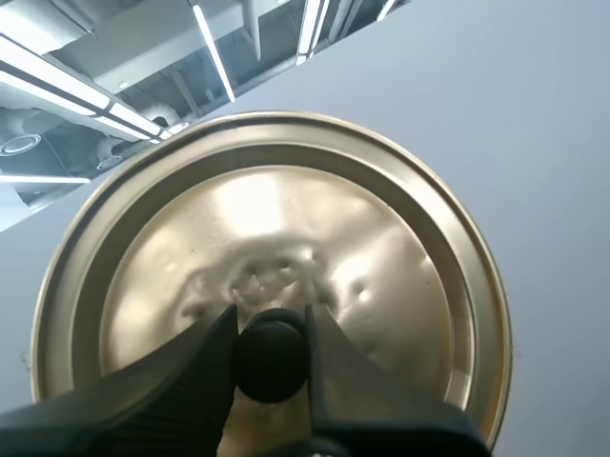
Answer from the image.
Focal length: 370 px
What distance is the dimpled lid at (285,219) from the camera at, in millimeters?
About 148 mm.
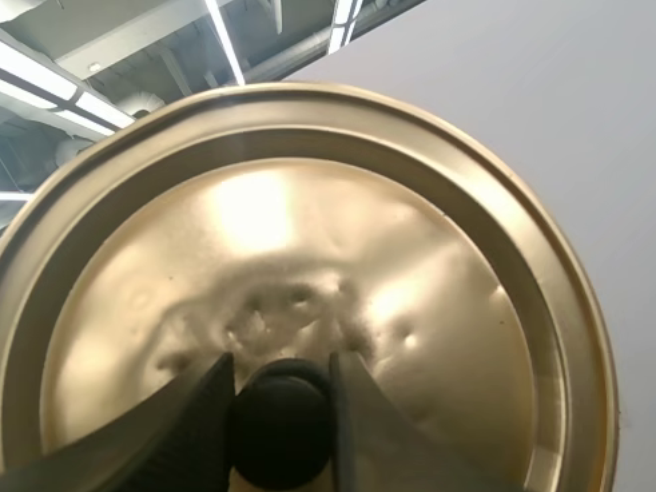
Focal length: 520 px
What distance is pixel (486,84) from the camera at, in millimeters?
About 346 mm.
